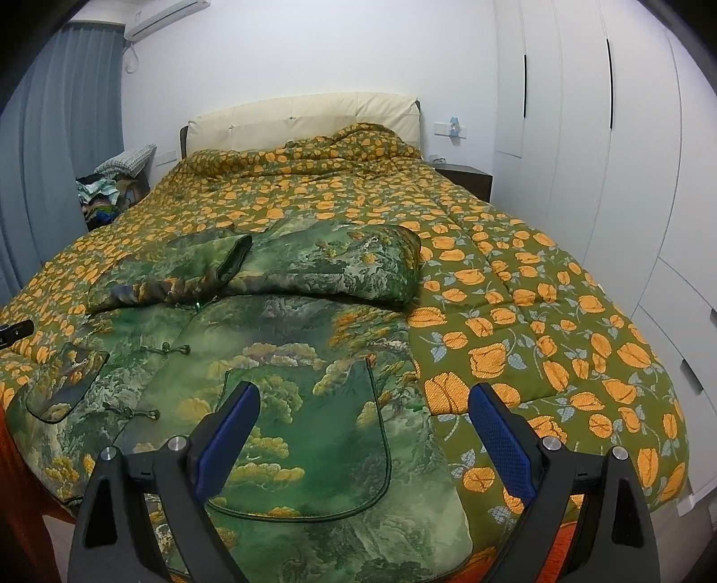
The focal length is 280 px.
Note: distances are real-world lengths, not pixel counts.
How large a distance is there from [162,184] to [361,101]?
1471mm

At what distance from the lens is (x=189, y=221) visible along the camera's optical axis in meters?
0.730

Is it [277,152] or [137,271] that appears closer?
[137,271]

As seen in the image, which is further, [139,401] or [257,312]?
[257,312]

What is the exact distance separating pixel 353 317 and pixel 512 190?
1.940 m

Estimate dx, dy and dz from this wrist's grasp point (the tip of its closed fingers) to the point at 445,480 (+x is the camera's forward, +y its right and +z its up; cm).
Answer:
(1.8, 5.2, -7.5)

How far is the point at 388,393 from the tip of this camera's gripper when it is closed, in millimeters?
98

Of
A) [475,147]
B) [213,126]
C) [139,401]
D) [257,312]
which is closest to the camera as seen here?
[139,401]

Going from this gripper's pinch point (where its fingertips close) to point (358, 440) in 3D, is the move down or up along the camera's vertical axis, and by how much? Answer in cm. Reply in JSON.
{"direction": "down", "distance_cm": 5.9}

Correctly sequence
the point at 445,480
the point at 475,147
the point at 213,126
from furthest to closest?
1. the point at 475,147
2. the point at 213,126
3. the point at 445,480

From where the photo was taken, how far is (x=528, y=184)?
145.5 cm

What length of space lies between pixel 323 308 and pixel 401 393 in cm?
15.5

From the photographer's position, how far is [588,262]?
1.016 m

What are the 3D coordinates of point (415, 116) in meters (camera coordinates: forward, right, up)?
(1.524, 0.358, 1.301)

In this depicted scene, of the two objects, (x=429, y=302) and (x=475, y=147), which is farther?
(x=475, y=147)

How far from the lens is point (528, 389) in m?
0.248

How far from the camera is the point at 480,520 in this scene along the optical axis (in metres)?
0.141

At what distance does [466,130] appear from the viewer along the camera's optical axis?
5.578 ft

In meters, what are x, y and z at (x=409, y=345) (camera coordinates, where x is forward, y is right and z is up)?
(0.277, 0.048, -0.038)

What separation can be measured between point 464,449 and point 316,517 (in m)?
0.135

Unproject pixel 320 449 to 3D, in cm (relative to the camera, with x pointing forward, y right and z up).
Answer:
(17.9, -3.0, -10.2)

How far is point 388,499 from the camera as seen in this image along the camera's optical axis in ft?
0.457

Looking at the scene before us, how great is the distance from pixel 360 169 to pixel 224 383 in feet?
3.979

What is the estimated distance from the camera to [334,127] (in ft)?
4.898

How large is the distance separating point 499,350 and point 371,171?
115.7cm

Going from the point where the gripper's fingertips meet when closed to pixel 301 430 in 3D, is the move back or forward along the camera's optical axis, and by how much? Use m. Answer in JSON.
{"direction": "forward", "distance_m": 0.065}

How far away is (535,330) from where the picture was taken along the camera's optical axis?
31.8 centimetres
